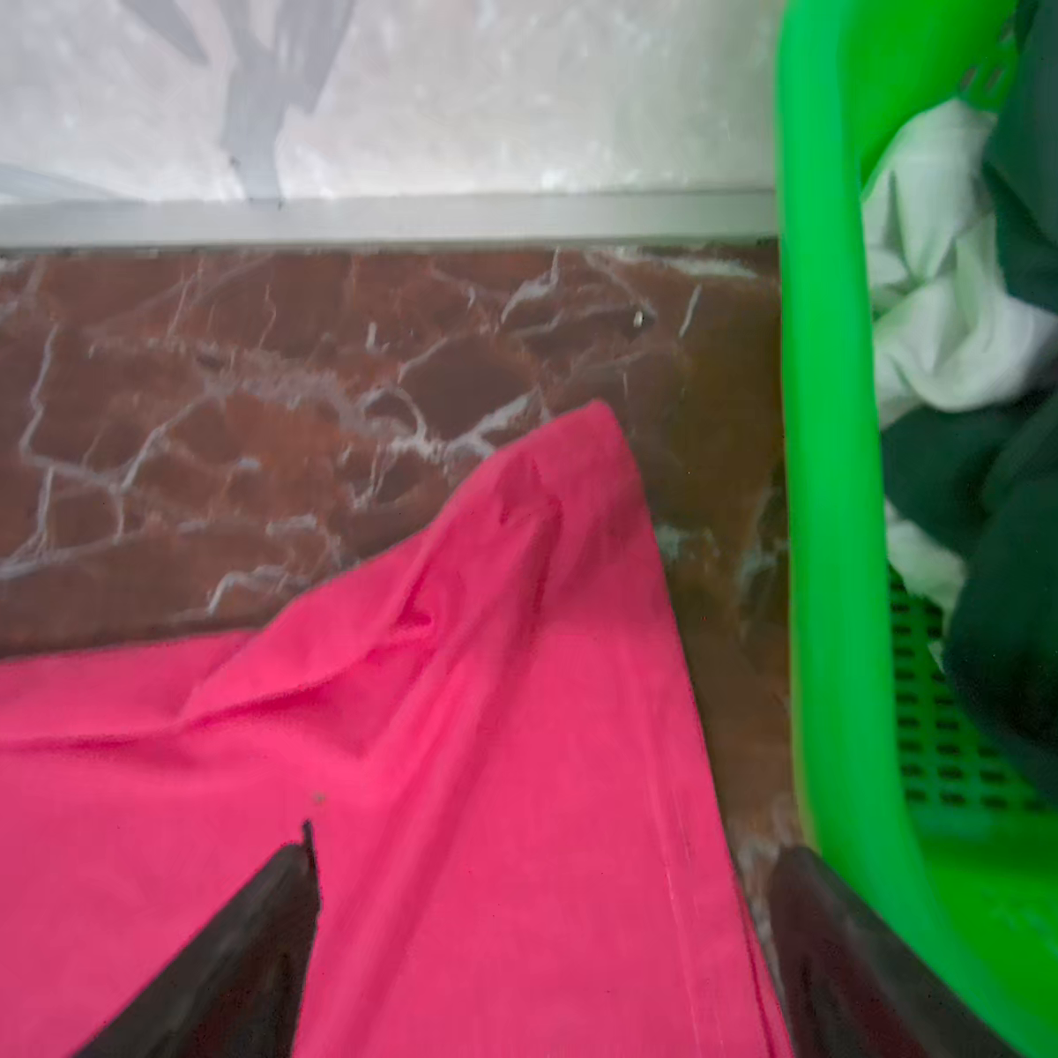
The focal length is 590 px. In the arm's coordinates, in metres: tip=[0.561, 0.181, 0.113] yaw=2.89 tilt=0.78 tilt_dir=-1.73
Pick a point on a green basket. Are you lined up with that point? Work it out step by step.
Green basket: pixel (830, 459)
Where the gripper would land if lowered straight down: (557, 803)
Offset right in the image ~ 0.055 m
Offset up in the image ~ 0.064 m
Image right, in the arm's axes = (cos(yaw), sin(yaw)) = (cos(2.89), sin(2.89)) = (-0.969, 0.249)
Image up, in the arm's axes = (-sin(yaw), cos(yaw)) = (-0.249, -0.969)
Move = offset right * image right + offset up * image up = 0.055 * (-0.969, 0.249) + 0.064 * (-0.249, -0.969) = (-0.069, -0.048) m
New position = tip + move = (0.561, 0.181) + (-0.069, -0.048) = (0.492, 0.133) m
Distance to move = sqrt((-0.069)**2 + (-0.048)**2) = 0.084 m
Lined up (within 0.02 m)? 0.084 >= 0.02, so no
